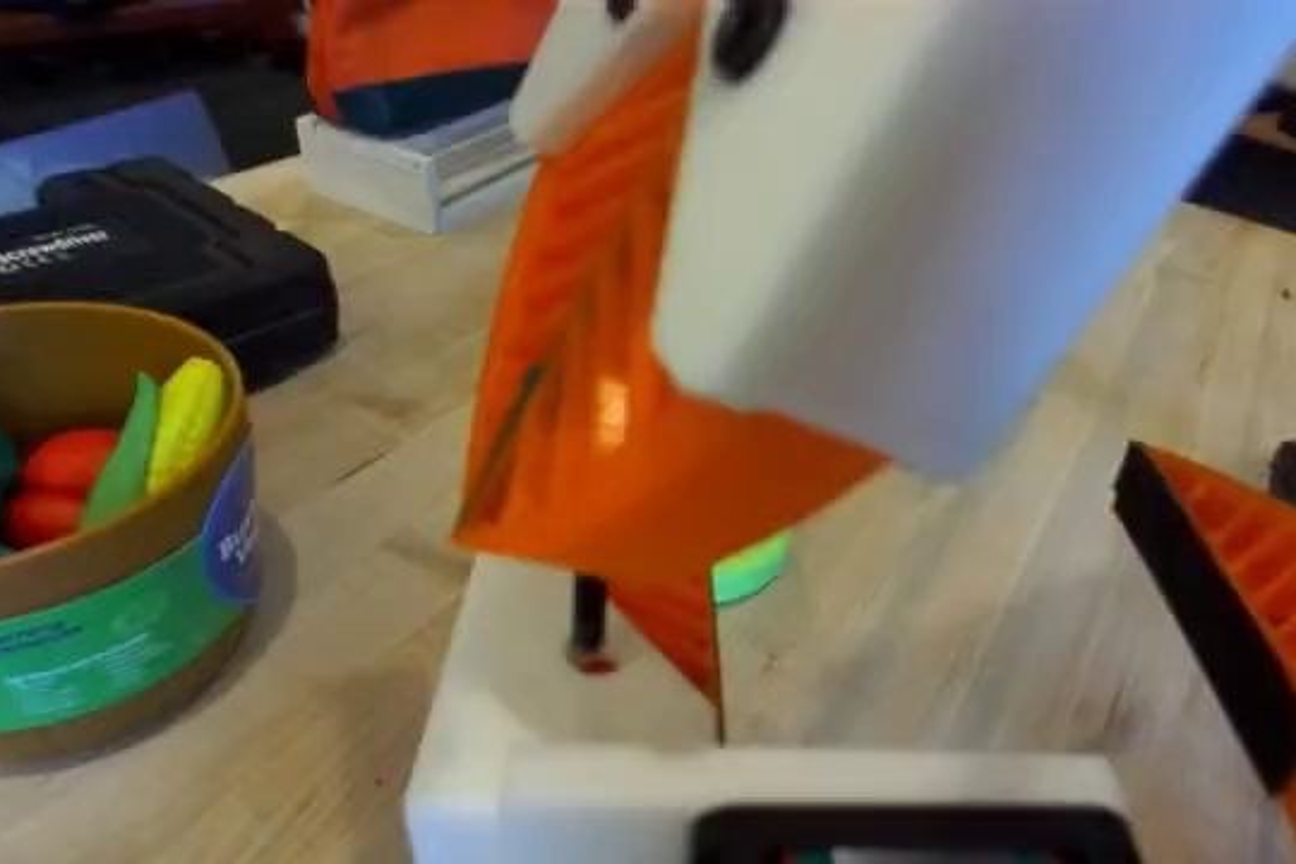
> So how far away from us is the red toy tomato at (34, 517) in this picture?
287 mm.
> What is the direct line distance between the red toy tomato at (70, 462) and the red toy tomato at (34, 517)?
21 mm.
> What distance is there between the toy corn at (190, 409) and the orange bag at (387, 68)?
366 mm.
